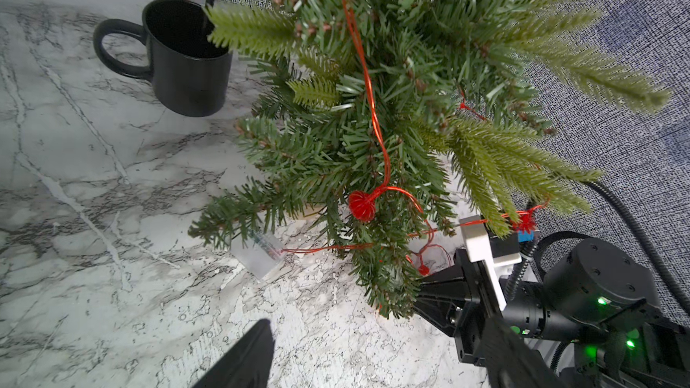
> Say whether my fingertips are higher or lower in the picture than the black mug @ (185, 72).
Lower.
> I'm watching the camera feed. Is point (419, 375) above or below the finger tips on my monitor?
Below.
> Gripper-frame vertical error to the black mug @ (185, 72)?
Up by 0.06 m.
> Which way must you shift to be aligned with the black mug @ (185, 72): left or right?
Left.
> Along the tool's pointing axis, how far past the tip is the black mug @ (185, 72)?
0.24 m.
